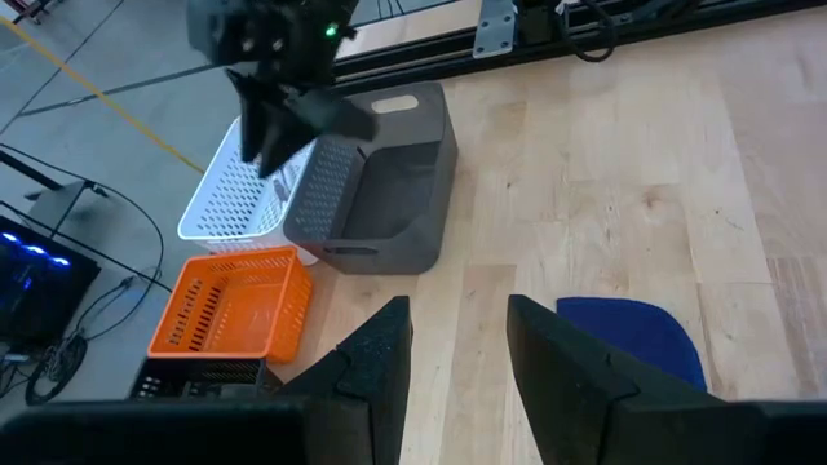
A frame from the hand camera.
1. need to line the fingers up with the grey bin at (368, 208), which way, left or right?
To center on the grey bin at (368, 208), the arm must translate left.
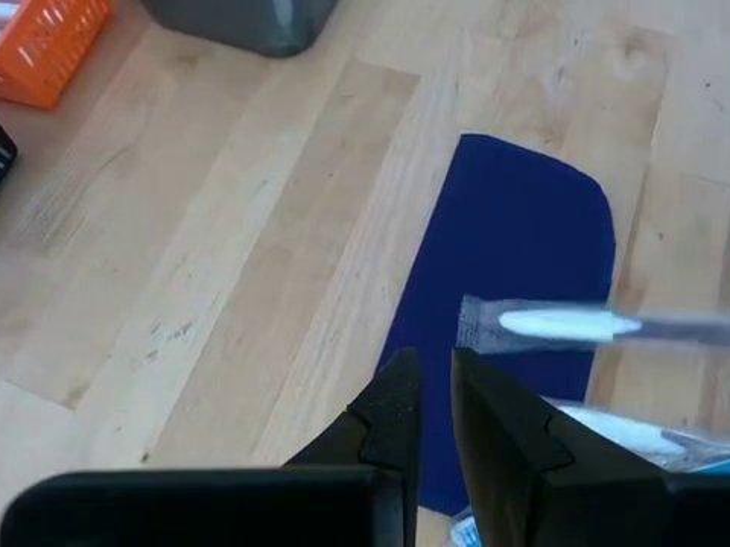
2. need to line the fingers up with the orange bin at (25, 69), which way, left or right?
To center on the orange bin at (25, 69), the arm must translate left.
